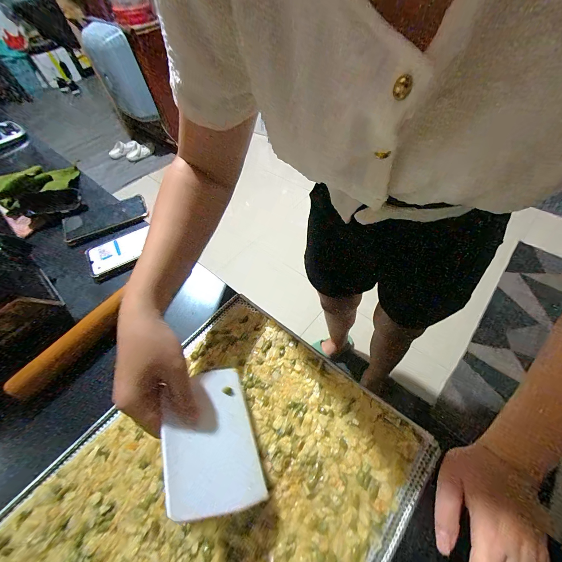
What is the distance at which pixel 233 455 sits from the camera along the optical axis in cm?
25.9

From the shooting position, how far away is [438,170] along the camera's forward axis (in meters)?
0.20

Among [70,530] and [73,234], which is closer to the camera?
[70,530]

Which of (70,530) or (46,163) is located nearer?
(70,530)

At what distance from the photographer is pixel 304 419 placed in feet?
1.02

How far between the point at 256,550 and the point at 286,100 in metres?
0.41

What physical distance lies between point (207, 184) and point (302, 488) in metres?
0.37

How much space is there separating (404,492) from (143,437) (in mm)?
295

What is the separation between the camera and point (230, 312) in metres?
0.40

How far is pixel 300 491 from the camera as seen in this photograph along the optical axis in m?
0.27

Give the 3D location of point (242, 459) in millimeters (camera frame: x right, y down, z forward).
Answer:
(-39, 179, 260)

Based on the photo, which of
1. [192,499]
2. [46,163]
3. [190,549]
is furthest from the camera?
[46,163]

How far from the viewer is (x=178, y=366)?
25.5cm

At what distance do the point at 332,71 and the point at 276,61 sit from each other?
5.4cm

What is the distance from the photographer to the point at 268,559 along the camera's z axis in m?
0.25

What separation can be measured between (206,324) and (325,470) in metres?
0.24

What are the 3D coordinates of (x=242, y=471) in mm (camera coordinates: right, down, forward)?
(-38, 186, 253)

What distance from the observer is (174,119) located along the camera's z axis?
189.8cm

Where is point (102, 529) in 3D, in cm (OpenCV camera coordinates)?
(-18.3, 25.4, 26.5)

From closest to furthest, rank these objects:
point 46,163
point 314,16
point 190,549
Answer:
point 314,16 < point 190,549 < point 46,163

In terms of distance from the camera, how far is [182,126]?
1.014ft

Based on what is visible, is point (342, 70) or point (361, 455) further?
point (361, 455)

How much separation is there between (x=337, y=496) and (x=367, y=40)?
383 mm
